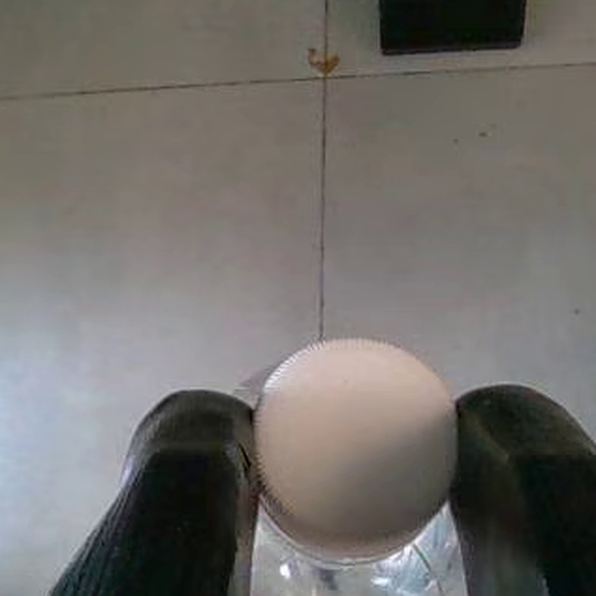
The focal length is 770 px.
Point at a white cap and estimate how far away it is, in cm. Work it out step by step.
Pixel: (356, 431)
Edge pixels: (356, 341), (356, 557)
Size in the image = 557 − 341 = 216 px
Real size ≈ 2.7 cm
Depth = focal length × real size ÷ size in the image = 770 × 2.7 ÷ 216 = 9.6 cm
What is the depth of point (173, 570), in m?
0.06
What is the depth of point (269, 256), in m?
0.64
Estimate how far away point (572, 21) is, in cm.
59.1
